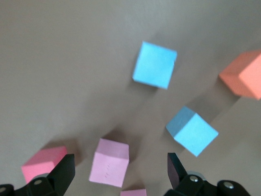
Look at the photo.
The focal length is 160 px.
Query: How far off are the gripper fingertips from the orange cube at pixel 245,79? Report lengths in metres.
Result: 0.245 m away.
